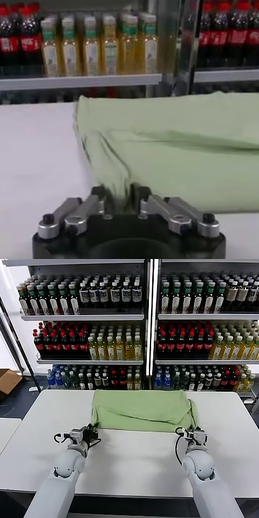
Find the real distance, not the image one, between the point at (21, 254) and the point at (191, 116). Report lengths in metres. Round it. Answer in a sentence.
The point at (21, 254) and the point at (191, 116) are 0.29 m apart.

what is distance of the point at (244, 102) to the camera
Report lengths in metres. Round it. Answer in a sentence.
Relative to the camera, the point at (244, 102) sits at a depth of 0.45 m.

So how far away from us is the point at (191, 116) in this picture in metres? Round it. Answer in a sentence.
In this image, the depth of the point at (191, 116) is roughly 0.37 m.

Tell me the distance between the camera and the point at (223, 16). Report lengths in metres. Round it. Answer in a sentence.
The camera sees the point at (223, 16) at a depth of 0.90 m.

